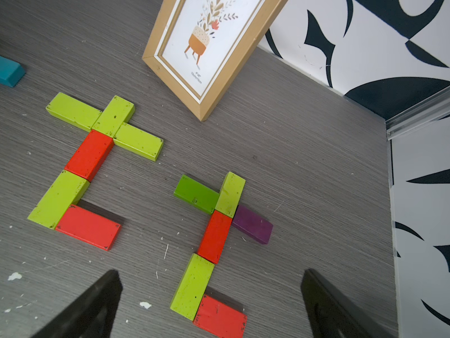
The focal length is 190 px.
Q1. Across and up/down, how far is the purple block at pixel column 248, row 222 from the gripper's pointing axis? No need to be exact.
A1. 2 inches right, 4 inches down

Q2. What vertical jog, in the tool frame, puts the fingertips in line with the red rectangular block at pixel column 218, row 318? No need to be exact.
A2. 6 inches down

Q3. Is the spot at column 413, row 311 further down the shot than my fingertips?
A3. yes

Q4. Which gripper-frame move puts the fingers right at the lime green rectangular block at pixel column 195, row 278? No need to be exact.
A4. 1 inch left, 5 inches down, 3 inches forward

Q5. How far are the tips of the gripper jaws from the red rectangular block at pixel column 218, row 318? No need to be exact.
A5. 7 inches

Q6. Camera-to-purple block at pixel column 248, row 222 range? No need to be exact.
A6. 11 inches

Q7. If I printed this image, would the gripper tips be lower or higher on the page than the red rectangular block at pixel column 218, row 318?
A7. higher

